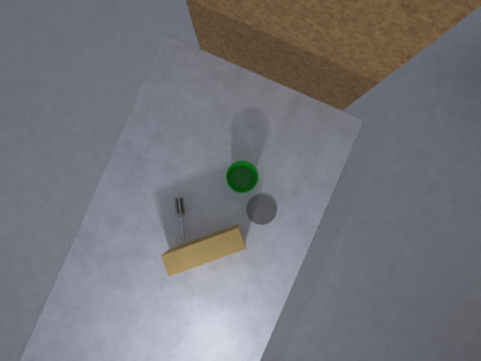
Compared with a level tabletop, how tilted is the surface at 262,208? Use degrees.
0
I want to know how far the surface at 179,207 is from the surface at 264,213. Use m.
0.250
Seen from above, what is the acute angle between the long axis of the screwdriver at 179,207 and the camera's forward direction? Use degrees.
7
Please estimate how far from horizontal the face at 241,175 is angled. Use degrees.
0
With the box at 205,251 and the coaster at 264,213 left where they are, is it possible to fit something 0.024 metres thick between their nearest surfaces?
yes
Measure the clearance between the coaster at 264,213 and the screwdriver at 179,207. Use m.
0.179
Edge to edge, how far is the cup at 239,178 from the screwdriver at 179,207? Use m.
0.146
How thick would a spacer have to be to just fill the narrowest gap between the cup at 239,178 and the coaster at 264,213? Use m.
0.032
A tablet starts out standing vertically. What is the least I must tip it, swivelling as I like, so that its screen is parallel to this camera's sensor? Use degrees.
89
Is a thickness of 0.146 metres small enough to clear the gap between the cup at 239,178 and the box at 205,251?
no
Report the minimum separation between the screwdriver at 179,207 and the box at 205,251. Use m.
0.013
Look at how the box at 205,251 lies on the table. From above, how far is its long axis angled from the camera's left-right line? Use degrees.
20
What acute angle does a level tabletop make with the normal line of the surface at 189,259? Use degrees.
90
